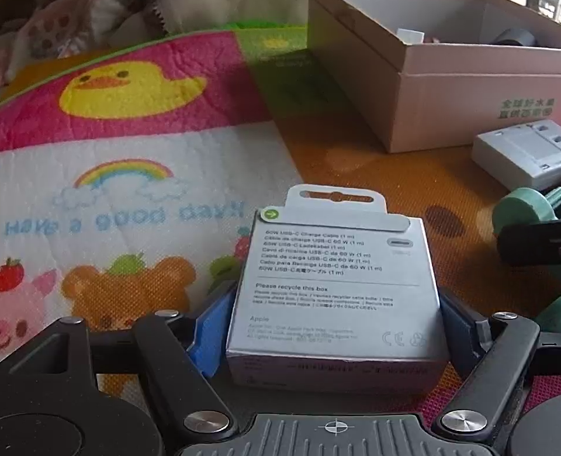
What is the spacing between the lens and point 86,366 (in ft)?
0.255

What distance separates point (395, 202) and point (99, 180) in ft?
0.517

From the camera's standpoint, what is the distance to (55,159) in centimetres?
23.8

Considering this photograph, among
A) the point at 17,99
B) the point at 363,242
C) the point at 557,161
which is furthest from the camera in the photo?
the point at 17,99

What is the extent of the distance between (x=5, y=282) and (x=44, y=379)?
12.5cm

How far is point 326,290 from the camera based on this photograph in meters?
0.131

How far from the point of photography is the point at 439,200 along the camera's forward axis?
0.702 ft

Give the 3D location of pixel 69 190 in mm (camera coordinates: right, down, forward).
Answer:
(-114, -18, 216)

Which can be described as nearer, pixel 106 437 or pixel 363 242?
pixel 106 437

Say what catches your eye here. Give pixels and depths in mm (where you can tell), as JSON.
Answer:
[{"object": "white cable carton", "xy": [333, 300]}, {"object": "open pink cardboard box", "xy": [456, 78], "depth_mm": 220}]

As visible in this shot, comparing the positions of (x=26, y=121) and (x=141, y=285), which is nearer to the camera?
(x=141, y=285)

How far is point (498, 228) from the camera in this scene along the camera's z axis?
0.181 metres

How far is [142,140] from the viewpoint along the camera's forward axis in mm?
259

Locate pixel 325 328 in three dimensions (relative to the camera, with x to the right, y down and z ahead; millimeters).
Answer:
(12, 28, 122)

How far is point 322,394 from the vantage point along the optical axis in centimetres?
12.7

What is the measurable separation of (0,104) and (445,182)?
362 millimetres

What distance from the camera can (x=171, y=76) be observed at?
34.0 centimetres
